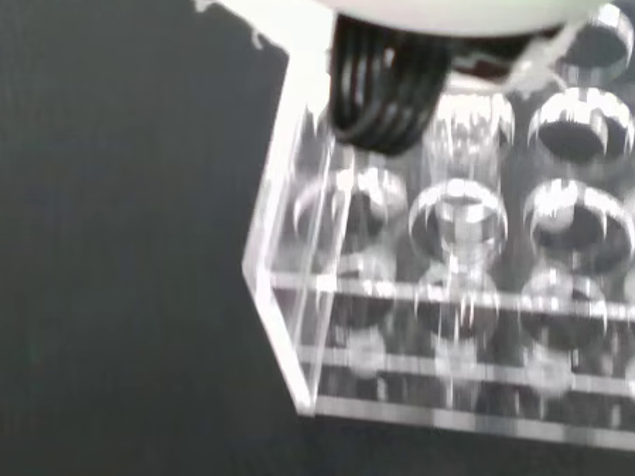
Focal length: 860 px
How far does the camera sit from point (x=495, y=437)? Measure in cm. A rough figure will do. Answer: 22 cm
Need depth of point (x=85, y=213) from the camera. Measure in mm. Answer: 277 mm
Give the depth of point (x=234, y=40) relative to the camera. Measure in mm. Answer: 314 mm
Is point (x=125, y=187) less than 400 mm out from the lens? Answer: yes
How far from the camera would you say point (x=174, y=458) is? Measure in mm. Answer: 230 mm
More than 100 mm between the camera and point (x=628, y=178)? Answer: yes
